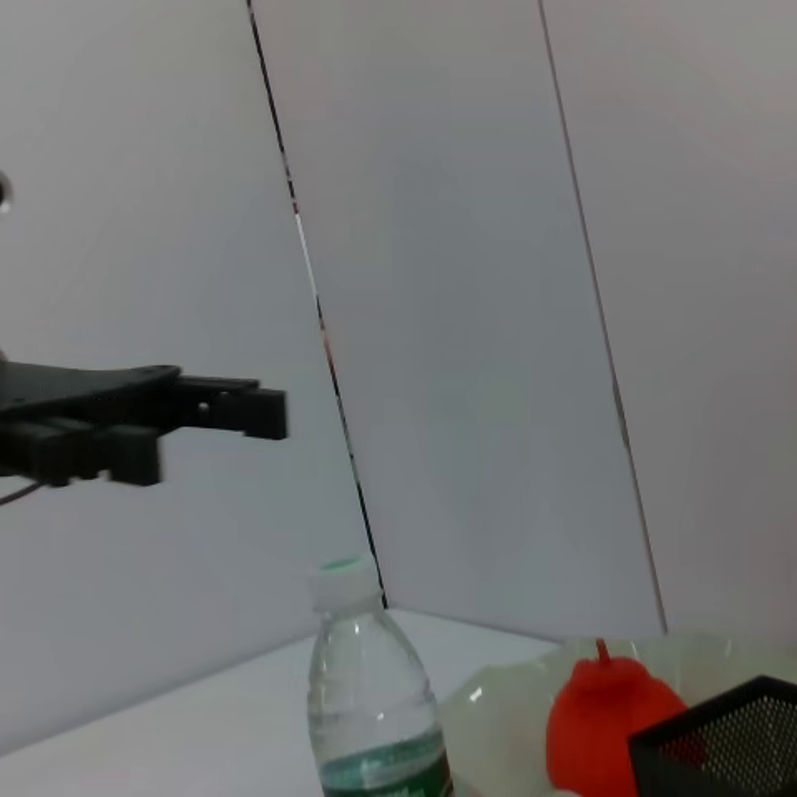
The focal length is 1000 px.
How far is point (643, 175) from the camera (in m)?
0.633
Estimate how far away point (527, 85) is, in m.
0.699
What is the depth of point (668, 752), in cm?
38.3
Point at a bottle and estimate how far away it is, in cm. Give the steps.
Position in the image: (371, 694)
Opposite edges: (308, 696), (425, 673)
Span in the image = sqrt((425 - 308)**2 + (696 - 673)**2) = 119 px
True span ~ 5.4 cm
Depth = focal length * true span / span in the image = 1000 * 5.4 / 119 = 45.4 cm
